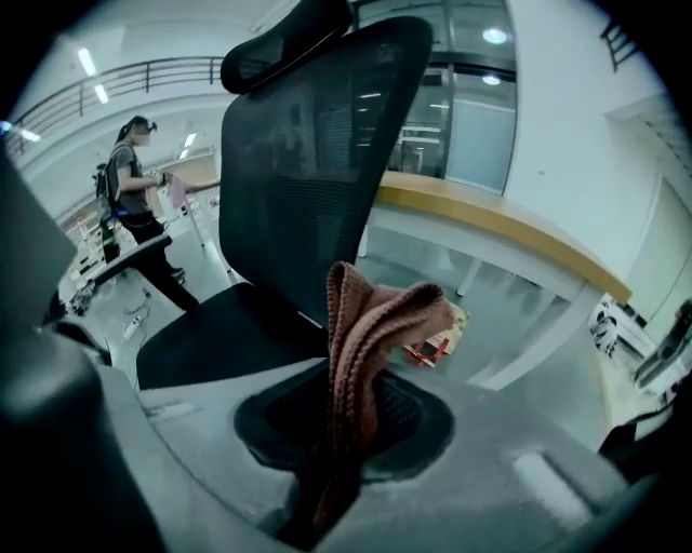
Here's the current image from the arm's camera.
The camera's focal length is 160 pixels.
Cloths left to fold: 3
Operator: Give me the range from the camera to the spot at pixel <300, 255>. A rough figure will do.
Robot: 10 inches
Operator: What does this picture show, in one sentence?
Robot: It is a fisheye view of a gripper holding a reddish-brown cloth near a black office chair, with a person in the background.
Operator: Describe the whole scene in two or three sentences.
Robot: A gripper in the foreground holds a reddish-brown cloth in front of a black office chair with a mesh back. A person wearing a backpack and a head-mounted device stands on the left, and a white table with a wooden edge is on the right. The setting is a bright indoor space with white walls, glass panels and a railing above.
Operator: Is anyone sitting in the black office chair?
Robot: No, it's empty.
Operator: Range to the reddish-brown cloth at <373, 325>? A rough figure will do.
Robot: 3 inches
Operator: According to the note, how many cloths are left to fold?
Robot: 3 cloths
